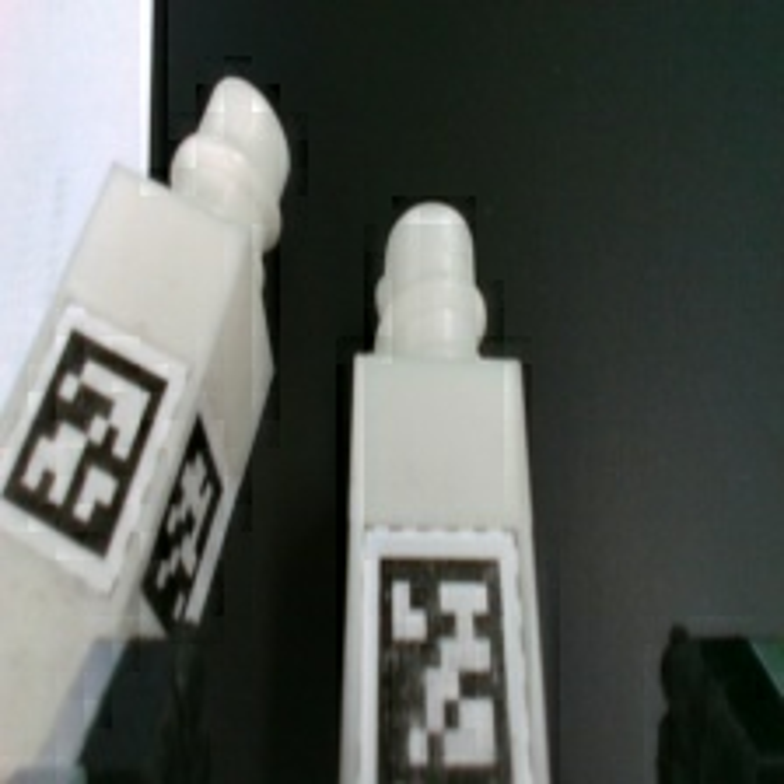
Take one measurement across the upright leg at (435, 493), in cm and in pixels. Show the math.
Real size: about 3.0 cm
Edge pixels: (351, 493), (530, 493)
Size in the image = 530 - 351 = 179 px
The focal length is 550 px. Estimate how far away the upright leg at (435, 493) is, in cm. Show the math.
Distance from the camera = focal length * real size / size in the image = 550 * 3.0 / 179 = 9.2 cm
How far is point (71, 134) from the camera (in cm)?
15.0
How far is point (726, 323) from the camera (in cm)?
14.3
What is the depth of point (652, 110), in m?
0.163
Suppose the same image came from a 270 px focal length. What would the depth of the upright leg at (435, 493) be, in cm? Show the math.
Distance from the camera = focal length * real size / size in the image = 270 * 3.0 / 179 = 4.5 cm
